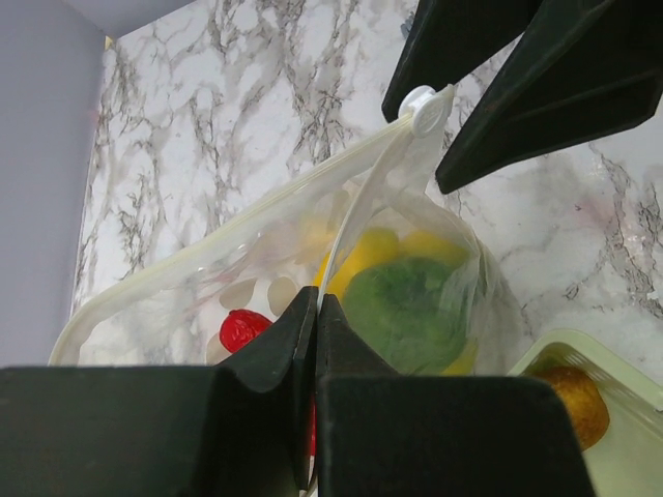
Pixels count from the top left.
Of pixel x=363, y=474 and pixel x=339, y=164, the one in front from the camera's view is pixel x=363, y=474.
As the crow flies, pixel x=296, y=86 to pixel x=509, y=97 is 38.0 cm.
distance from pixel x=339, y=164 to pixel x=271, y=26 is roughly 45.0 cm
